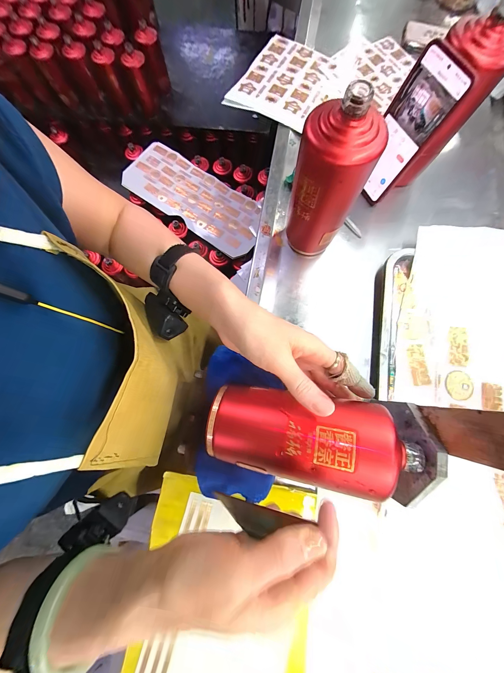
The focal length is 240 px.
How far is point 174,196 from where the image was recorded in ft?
2.960

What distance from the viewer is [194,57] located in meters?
1.076

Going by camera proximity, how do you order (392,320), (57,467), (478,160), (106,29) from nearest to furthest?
1. (57,467)
2. (392,320)
3. (478,160)
4. (106,29)

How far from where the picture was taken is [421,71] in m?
0.305

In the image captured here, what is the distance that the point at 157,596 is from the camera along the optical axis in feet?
0.483

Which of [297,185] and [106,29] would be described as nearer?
[297,185]

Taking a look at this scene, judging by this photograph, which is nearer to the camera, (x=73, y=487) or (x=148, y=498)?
(x=73, y=487)

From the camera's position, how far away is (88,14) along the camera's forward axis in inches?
33.24

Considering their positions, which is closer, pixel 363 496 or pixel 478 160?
pixel 363 496

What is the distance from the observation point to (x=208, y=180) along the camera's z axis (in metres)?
0.905

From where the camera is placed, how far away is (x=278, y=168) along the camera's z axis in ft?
1.392

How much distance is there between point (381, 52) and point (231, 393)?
0.796 m

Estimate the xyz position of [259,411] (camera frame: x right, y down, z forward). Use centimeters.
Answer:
(0.8, 7.5, 23.9)

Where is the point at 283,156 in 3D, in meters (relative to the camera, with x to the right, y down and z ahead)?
(0.055, -0.319, 0.423)

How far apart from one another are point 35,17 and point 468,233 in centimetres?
150.2

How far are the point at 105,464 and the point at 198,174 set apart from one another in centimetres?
103.1

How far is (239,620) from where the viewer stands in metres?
0.136

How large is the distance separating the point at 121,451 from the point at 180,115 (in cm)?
128.9

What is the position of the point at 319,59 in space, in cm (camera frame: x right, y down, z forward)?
(14.2, -57.9, 50.0)

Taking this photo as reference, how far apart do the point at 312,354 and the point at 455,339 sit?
28.9 cm

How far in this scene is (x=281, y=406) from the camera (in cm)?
23.6

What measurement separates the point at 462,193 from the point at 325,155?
1.263 feet

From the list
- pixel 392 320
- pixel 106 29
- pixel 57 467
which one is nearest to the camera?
pixel 57 467
